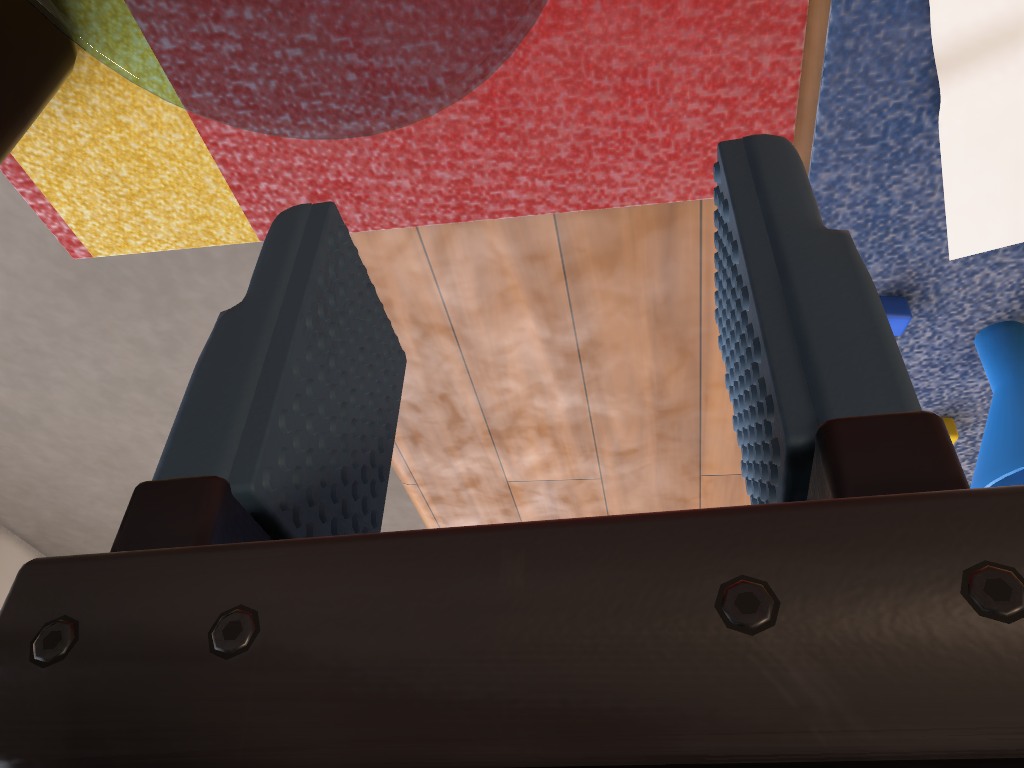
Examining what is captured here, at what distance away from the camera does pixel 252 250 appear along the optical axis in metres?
1.56

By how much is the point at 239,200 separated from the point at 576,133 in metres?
0.22

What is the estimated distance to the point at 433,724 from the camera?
6.0 cm

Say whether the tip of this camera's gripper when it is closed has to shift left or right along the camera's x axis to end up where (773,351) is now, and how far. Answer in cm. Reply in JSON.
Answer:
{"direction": "right", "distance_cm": 2.4}

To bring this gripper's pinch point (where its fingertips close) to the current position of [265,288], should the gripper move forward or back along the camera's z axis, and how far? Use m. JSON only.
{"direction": "back", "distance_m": 0.021}

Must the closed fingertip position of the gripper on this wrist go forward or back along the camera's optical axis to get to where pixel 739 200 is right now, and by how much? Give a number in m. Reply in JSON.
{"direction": "back", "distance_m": 0.028}

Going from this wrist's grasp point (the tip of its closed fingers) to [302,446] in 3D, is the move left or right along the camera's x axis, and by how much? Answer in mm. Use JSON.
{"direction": "left", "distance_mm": 31}

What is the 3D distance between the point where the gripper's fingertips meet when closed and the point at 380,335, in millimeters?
29

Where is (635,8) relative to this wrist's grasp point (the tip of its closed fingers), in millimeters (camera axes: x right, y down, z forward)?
(56, -164, 255)

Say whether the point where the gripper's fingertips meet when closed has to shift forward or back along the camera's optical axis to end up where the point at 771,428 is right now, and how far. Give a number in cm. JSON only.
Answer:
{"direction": "back", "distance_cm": 4.3}

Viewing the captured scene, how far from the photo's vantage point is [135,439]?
2159 millimetres

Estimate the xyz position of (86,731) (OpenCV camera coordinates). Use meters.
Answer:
(-0.035, 0.029, 0.065)

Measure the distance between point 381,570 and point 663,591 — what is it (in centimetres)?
2.4

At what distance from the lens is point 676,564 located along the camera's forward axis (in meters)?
0.06

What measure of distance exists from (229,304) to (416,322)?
48.78 inches

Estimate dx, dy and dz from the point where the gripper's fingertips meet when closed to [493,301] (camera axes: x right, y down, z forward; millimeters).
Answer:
(-18, -39, 432)

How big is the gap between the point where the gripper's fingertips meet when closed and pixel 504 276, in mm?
415

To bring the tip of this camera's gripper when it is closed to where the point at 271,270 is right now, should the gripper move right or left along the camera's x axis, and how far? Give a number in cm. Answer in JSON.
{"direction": "left", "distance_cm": 3.8}

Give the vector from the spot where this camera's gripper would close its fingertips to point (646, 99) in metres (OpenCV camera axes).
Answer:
(0.068, -0.133, 0.293)

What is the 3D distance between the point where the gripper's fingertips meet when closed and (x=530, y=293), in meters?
0.42
